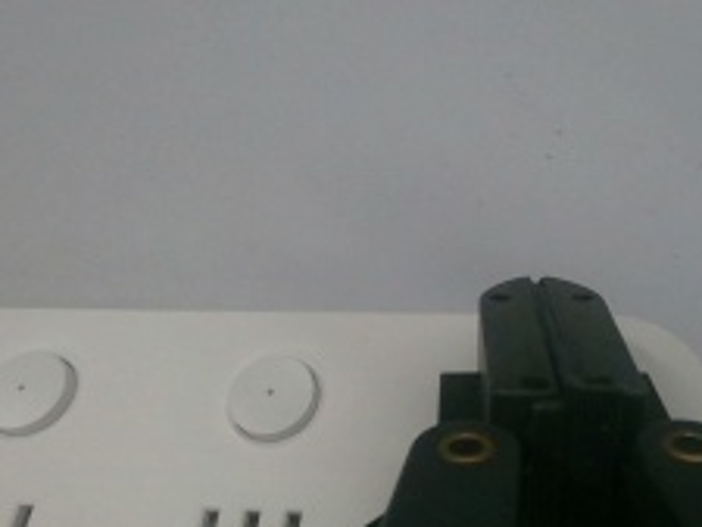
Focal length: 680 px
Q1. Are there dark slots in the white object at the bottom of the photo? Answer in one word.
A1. Yes

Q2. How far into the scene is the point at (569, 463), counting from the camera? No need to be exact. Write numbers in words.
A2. seven centimetres

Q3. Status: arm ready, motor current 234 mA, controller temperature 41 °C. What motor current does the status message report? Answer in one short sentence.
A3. The motor current is 234 mA.

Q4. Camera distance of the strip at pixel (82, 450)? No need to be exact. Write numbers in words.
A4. eleven centimetres

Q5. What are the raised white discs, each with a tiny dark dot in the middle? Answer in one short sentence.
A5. They look like round buttons.

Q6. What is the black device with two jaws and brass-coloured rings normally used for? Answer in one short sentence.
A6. It is used for grasping and holding objects.

